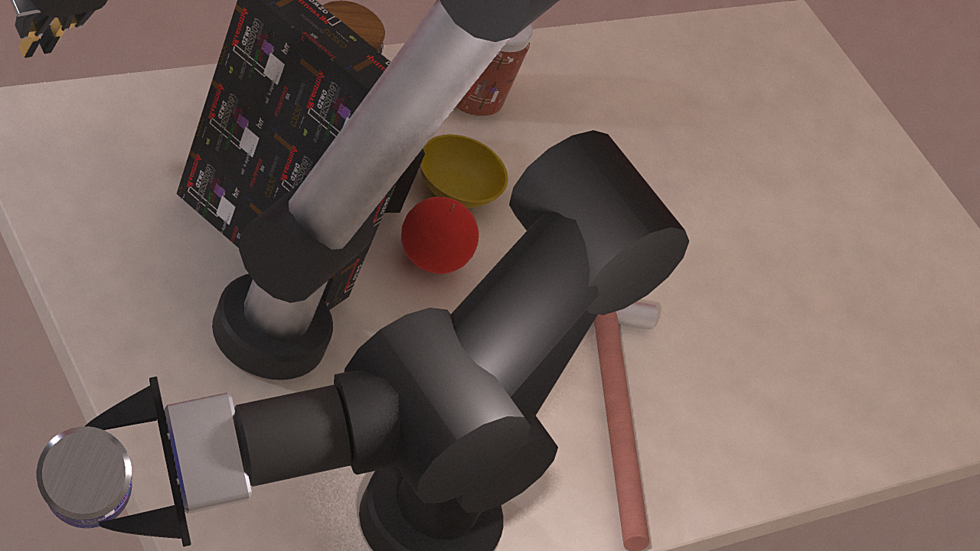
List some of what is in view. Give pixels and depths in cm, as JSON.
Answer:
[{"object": "can", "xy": [85, 476], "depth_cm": 148.1}]

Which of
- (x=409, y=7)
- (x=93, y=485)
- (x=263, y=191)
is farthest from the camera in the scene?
(x=409, y=7)

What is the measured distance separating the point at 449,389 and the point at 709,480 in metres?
0.64

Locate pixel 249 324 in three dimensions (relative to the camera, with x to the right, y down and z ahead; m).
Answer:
(-0.230, 0.047, 2.015)

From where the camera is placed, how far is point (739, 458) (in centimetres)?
215.6

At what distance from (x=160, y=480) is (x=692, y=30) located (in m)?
1.03

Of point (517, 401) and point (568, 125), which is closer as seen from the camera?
point (517, 401)

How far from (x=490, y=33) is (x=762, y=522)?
0.69 m

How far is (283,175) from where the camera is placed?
2033 mm

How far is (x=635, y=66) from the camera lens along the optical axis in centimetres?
253.3

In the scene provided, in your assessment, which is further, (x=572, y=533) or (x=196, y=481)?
(x=572, y=533)

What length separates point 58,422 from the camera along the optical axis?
9.969ft

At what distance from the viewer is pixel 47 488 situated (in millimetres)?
1476

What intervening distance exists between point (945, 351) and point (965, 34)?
223.5cm

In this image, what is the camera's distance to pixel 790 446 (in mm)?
2191

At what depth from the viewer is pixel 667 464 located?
211.8cm

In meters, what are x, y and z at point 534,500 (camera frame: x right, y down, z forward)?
(0.042, 0.217, 2.031)

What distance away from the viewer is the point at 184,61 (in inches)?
142.89
